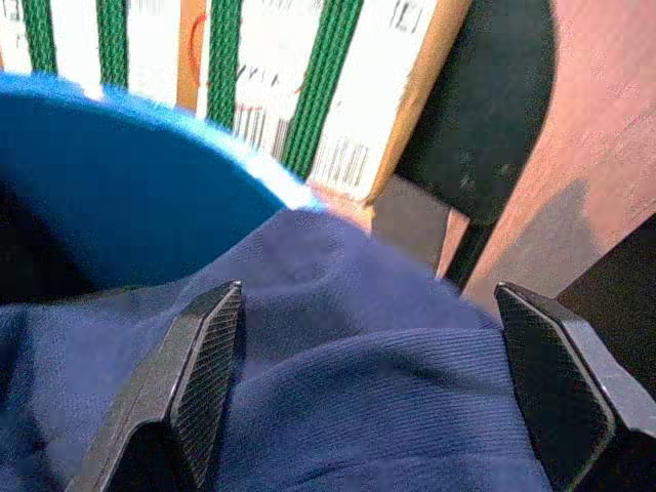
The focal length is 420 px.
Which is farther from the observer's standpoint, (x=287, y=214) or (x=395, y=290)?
(x=287, y=214)

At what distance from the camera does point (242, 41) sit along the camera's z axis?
19.3cm

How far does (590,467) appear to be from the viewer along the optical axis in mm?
68

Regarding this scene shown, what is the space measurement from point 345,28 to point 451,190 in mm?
166

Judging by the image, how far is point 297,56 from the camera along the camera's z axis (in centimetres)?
19.1

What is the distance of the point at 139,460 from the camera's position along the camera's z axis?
64mm

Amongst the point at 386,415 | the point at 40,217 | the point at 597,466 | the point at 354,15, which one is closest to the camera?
the point at 597,466

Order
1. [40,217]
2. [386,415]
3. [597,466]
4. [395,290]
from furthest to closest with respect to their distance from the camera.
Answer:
1. [40,217]
2. [395,290]
3. [386,415]
4. [597,466]

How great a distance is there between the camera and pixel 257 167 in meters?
0.170

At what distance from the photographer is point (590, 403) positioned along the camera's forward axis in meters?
0.070

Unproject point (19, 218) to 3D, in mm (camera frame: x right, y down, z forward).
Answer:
(-161, -10, 215)

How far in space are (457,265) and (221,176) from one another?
0.256m

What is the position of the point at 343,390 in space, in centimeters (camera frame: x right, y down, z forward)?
(0.4, 3.4, 9.3)

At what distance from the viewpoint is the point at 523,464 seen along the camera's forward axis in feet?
0.263

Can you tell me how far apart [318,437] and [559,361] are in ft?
0.168

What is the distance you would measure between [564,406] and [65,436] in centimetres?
12.0

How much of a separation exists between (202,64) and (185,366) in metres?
0.170

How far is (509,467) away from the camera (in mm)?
81

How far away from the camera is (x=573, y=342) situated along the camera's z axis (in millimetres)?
80

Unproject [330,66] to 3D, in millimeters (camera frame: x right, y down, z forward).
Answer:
(1, -79, 190)

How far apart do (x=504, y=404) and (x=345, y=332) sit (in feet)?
0.131

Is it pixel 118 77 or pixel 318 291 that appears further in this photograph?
pixel 118 77

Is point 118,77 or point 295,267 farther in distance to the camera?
point 118,77
